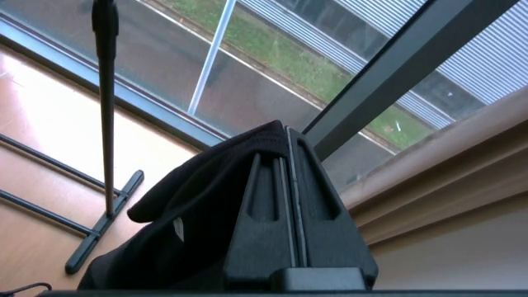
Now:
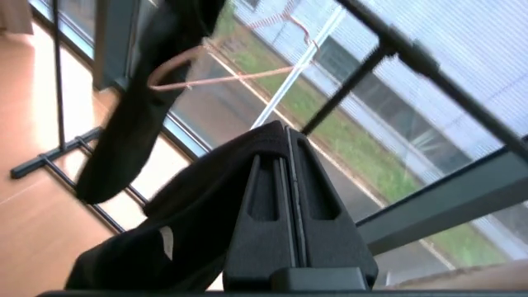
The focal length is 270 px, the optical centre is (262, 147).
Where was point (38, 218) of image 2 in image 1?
out of view
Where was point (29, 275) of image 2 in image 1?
out of view
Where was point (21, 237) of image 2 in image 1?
out of view
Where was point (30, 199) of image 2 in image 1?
out of view
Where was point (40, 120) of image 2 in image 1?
out of view
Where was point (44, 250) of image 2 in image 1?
out of view
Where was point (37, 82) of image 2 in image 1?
out of view
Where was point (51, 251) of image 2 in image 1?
out of view
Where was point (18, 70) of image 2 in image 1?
out of view
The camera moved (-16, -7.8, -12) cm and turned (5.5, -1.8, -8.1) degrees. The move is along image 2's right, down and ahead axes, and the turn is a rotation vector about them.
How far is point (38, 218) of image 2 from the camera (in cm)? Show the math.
Match in image 1: out of view, so can't triangulate
Depth by eye ~ 96.9 cm
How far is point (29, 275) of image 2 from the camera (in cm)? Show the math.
Match in image 1: out of view, so can't triangulate
Depth by eye ~ 87.7 cm
